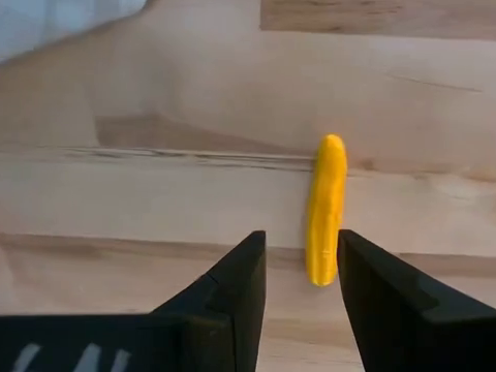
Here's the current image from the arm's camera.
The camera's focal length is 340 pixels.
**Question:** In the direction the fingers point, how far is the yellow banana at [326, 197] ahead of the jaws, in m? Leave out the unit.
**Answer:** 0.026

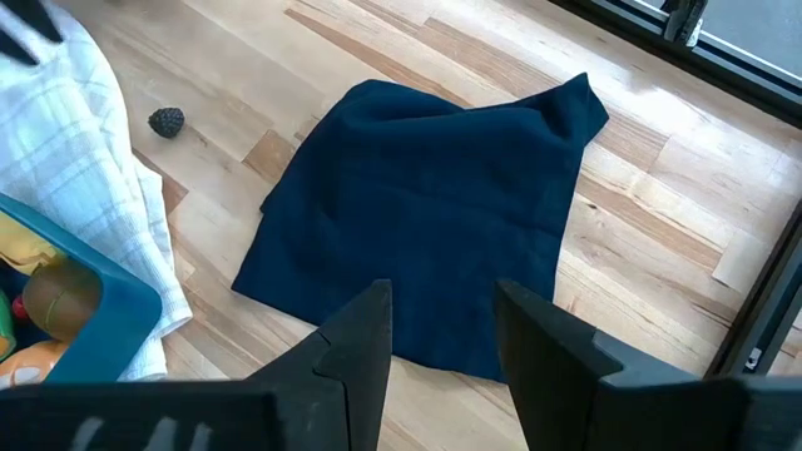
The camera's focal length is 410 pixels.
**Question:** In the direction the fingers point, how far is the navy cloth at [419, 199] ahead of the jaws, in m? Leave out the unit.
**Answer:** 0.200

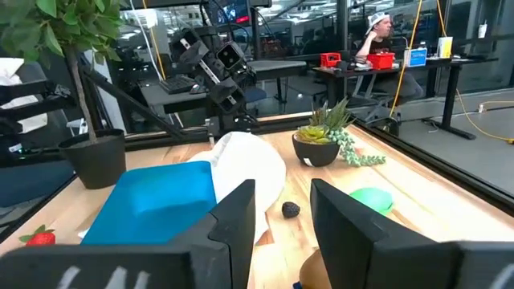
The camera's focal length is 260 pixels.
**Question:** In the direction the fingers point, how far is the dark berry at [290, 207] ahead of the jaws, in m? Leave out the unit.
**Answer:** 0.234

